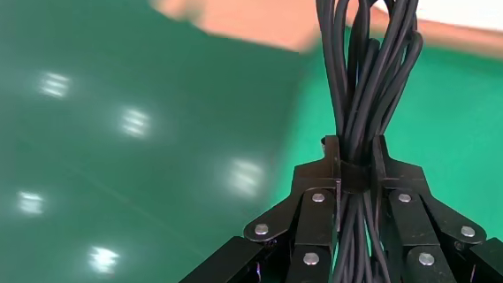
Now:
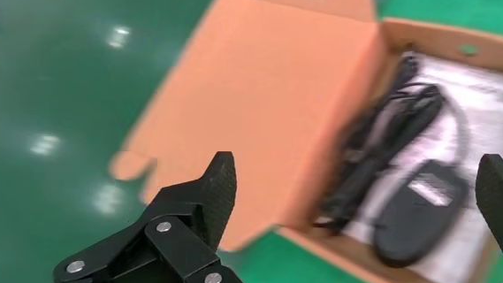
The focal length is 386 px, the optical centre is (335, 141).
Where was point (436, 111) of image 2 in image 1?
out of view
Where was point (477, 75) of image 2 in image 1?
out of view
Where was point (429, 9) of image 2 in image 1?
out of view
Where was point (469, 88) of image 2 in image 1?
out of view
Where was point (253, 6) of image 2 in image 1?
out of view
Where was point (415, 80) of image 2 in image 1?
out of view
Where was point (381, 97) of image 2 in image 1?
out of view
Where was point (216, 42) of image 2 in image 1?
out of view
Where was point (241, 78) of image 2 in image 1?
out of view
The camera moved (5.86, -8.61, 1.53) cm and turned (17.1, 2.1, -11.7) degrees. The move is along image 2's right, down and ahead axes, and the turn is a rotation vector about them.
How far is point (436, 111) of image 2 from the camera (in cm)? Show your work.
Same point in image 1: out of view, so can't triangulate
Depth ~ 38.7 cm
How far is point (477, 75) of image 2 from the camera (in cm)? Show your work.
Same point in image 1: out of view, so can't triangulate
Depth ~ 38.9 cm
